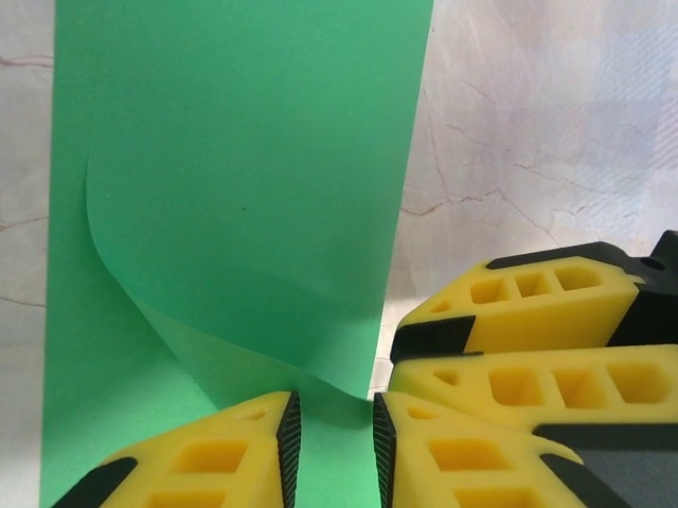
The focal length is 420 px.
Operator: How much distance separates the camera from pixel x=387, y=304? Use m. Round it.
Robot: 0.15 metres
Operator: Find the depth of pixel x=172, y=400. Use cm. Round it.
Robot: 10 centimetres
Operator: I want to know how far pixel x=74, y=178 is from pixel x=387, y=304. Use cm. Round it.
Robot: 10 centimetres
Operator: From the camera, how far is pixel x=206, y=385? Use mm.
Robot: 110 millimetres
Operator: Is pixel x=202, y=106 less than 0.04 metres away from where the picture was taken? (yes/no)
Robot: No
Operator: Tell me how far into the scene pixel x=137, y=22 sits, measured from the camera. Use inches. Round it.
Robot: 3 inches
